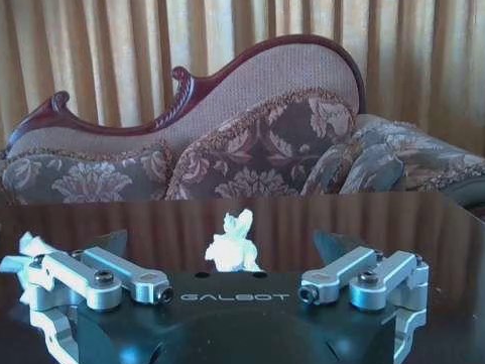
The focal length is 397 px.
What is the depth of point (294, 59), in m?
1.694
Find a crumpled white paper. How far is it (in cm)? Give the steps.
Position in the image: (234, 243)
Edge pixels: (208, 247), (250, 240)
Size in the image = sqrt((250 - 208)^2 + (247 - 240)^2) = 43 px
True size ≈ 4.7 cm
Depth = focal length * true size / size in the image = 397 * 4.7 / 43 = 43.4 cm
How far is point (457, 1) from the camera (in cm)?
215.8
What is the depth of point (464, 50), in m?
2.216
